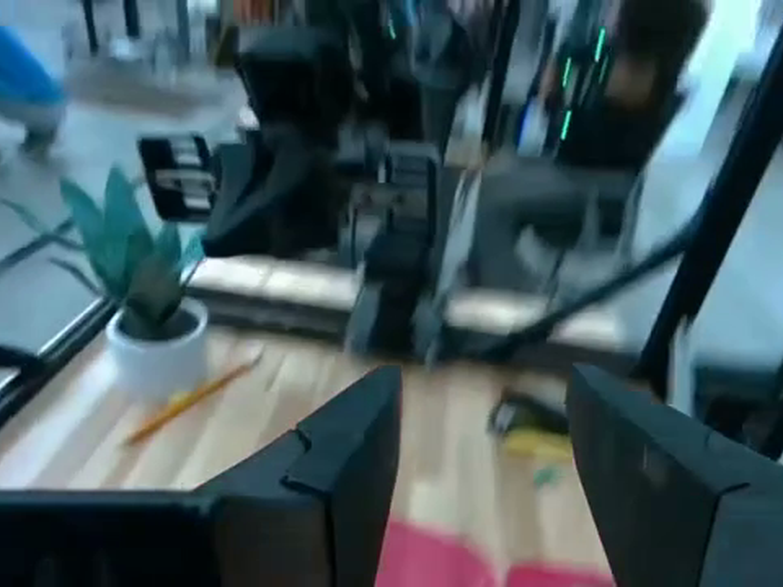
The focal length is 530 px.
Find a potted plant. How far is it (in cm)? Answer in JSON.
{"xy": [139, 261], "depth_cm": 53.5}
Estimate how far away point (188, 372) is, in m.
0.607
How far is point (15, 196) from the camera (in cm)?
277.8
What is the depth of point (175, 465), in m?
0.527
